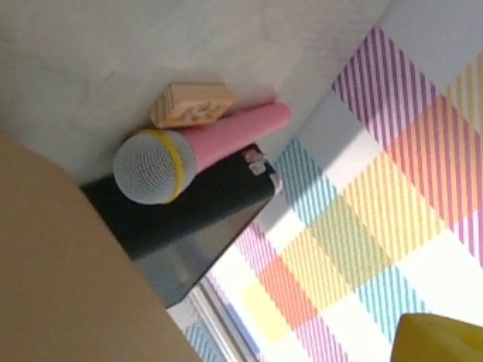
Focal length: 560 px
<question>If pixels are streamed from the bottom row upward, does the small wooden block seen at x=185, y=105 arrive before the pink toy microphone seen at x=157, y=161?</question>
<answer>no</answer>
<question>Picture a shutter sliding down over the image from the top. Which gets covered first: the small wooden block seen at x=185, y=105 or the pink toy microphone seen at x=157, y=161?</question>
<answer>the small wooden block</answer>
